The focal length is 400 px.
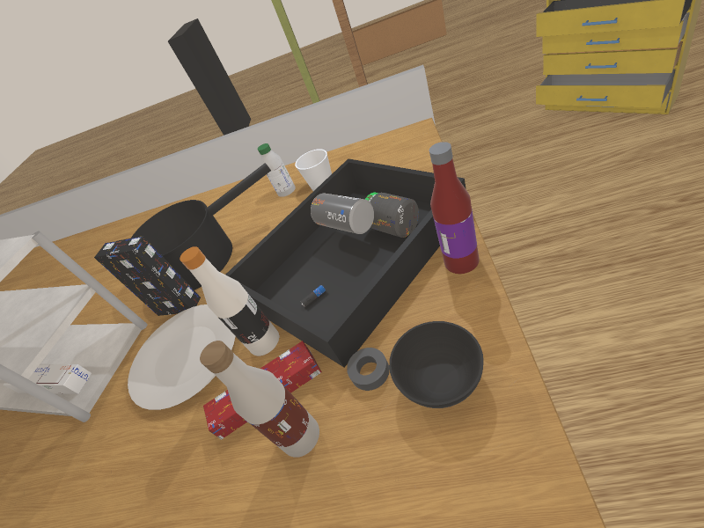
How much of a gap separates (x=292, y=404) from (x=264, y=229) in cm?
55.4

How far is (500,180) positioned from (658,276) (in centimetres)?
79.7

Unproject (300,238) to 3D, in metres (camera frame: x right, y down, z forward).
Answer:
(-0.113, -0.055, 0.874)

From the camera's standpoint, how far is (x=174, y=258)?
830mm

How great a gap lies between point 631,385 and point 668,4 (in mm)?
1403

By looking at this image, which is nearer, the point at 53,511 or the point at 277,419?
the point at 277,419

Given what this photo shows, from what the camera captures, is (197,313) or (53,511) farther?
(197,313)

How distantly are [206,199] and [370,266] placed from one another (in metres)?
0.66

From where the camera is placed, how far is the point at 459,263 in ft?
2.19

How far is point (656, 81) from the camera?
5.932 ft

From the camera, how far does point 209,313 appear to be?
808 millimetres

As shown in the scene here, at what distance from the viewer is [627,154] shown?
5.774 feet

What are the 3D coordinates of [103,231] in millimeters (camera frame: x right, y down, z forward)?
(-786, -102, 1258)

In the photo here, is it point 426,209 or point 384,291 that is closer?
point 384,291

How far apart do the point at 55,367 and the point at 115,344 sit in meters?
0.11

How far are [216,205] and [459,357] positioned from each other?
62.2 centimetres

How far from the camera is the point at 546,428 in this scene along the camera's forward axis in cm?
48.2

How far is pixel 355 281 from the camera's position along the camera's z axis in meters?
0.75

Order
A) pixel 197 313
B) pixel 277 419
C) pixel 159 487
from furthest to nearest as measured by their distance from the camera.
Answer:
pixel 197 313 > pixel 159 487 > pixel 277 419

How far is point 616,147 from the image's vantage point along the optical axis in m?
1.81

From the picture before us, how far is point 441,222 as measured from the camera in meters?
0.61

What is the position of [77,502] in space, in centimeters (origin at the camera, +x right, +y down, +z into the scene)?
(-42.9, 37.1, 62.1)

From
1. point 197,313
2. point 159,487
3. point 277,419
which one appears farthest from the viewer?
point 197,313
